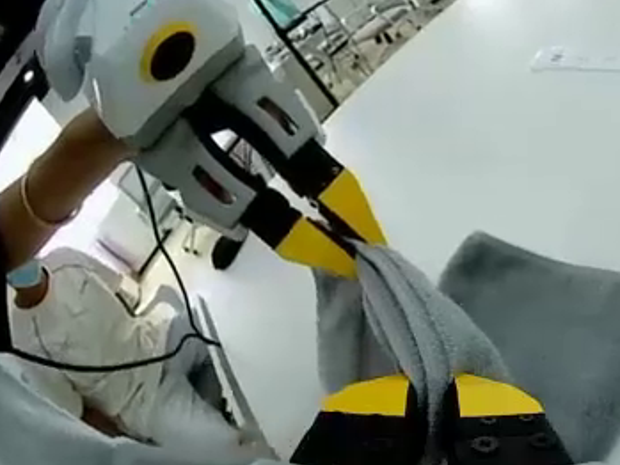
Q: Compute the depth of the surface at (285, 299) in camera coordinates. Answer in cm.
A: 48.8 cm.
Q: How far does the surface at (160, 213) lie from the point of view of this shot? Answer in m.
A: 3.299 m.
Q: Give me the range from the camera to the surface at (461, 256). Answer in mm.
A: 294 mm.
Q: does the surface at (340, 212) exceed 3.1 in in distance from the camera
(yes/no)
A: Yes.
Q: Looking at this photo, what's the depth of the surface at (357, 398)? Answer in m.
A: 0.096 m.
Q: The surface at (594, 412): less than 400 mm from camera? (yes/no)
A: Yes.
